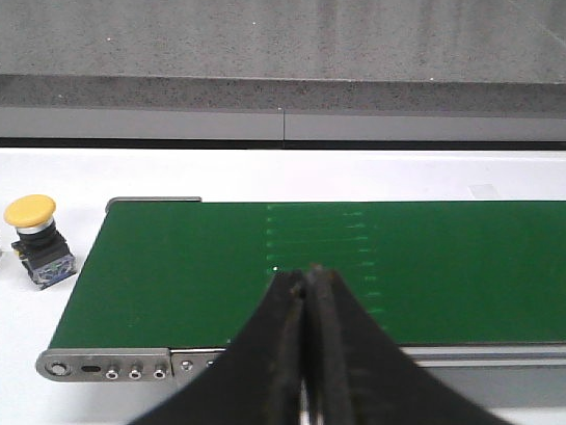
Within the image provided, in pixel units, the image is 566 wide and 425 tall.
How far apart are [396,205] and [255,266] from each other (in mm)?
140

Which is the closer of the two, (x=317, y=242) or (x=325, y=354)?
(x=325, y=354)

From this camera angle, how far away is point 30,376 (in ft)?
1.279

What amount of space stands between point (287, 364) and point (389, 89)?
54.3 centimetres

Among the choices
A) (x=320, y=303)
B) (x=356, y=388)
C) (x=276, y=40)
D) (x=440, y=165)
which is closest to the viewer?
(x=356, y=388)

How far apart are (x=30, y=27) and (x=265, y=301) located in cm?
72.4

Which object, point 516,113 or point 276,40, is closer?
point 516,113

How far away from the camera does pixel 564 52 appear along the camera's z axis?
25.44 inches

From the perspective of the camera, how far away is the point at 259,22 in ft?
2.384

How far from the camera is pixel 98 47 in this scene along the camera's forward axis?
638 mm

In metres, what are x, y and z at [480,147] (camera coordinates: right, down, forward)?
(0.254, -0.084, 0.645)

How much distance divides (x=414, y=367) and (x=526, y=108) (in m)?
0.606

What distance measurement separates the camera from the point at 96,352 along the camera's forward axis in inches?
12.73

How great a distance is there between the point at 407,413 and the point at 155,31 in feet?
2.297

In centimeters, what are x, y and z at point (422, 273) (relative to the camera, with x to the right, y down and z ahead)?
(10.3, 4.5, 37.6)

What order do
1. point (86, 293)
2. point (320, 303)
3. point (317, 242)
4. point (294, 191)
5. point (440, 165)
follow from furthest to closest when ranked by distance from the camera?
point (440, 165)
point (294, 191)
point (317, 242)
point (86, 293)
point (320, 303)

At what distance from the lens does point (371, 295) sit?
1.180ft

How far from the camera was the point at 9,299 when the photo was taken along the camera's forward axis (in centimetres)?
44.8

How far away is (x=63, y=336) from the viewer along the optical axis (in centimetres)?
33.4

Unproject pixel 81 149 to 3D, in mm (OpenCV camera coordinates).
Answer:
(-247, -78, 634)

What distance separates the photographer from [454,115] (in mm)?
615

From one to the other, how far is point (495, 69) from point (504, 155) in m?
0.108

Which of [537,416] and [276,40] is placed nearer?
[537,416]
